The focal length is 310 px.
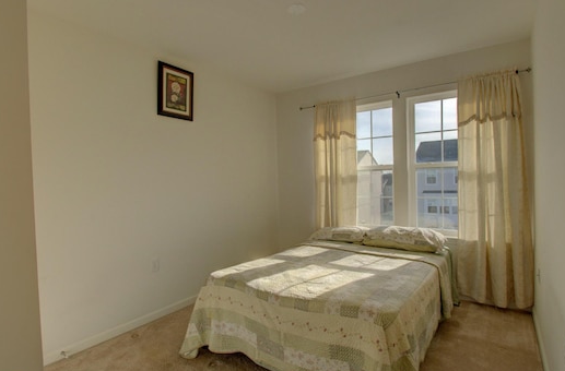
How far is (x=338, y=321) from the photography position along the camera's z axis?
1665 millimetres

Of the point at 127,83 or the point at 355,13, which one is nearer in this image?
the point at 355,13

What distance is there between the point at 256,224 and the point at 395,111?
214 centimetres

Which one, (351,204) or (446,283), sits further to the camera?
(351,204)

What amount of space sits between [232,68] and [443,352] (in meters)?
3.18

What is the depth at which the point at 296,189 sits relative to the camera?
410cm

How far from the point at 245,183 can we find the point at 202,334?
1.94 meters

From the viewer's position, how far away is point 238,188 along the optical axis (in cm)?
372

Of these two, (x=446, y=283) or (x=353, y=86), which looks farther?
(x=353, y=86)

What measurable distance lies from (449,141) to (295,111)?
1905 millimetres

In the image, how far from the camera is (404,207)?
3.28 metres

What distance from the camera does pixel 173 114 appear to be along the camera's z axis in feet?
9.72

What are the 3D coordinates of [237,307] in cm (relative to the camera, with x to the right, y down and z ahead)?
(-29, 79, 204)

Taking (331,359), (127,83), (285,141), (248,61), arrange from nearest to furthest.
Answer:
(331,359)
(127,83)
(248,61)
(285,141)

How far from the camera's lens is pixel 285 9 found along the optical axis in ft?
7.06

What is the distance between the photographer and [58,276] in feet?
7.49

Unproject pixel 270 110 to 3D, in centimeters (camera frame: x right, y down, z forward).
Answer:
(-16, -103, 417)

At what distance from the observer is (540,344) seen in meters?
2.09

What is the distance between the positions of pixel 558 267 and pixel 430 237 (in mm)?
1301

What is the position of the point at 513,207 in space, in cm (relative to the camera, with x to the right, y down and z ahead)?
(205, 20, 266)

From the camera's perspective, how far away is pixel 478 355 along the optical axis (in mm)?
2082

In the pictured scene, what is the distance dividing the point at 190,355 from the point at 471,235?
8.59 feet

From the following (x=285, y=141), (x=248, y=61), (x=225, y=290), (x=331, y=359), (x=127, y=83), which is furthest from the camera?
(x=285, y=141)
